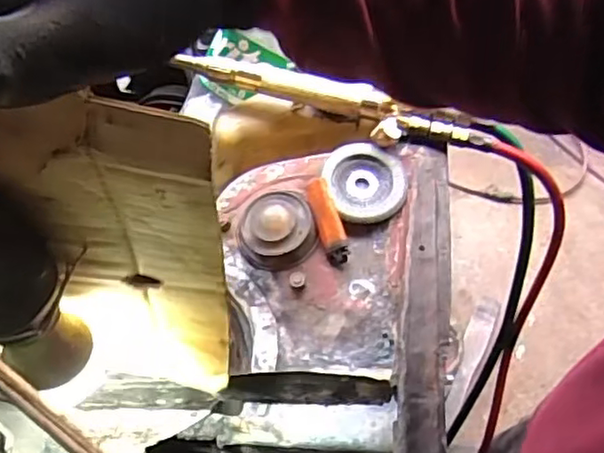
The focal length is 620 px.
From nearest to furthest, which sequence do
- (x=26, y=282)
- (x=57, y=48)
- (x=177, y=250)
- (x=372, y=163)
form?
(x=57, y=48)
(x=26, y=282)
(x=177, y=250)
(x=372, y=163)

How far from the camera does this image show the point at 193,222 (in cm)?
28.6

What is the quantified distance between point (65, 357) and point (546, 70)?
0.317 m

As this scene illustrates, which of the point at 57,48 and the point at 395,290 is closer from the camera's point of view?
the point at 57,48

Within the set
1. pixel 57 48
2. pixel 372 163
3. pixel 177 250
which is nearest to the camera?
pixel 57 48

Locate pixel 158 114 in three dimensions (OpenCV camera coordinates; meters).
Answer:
(-0.053, -0.041, 0.228)

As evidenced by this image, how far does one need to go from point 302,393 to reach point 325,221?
15.8cm

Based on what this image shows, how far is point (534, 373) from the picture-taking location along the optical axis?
5.147 feet

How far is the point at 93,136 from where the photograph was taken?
0.793 feet

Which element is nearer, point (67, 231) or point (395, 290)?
point (67, 231)

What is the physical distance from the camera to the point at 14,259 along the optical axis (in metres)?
0.281

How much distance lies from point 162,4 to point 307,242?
1.161ft

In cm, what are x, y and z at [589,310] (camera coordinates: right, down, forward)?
(76.4, 22.3, 165.1)

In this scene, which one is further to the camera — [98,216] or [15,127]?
[98,216]

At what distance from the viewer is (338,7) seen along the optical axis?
27.7 cm

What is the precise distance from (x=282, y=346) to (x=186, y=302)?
19.6 centimetres

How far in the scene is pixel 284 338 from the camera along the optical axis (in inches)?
21.89

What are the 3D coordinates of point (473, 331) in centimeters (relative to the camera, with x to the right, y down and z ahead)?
(44.1, 27.0, 159.2)

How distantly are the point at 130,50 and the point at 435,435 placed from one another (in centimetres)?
35.7

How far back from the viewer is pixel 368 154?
0.603 meters

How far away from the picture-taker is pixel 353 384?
19.48 inches

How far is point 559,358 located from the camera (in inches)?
61.97
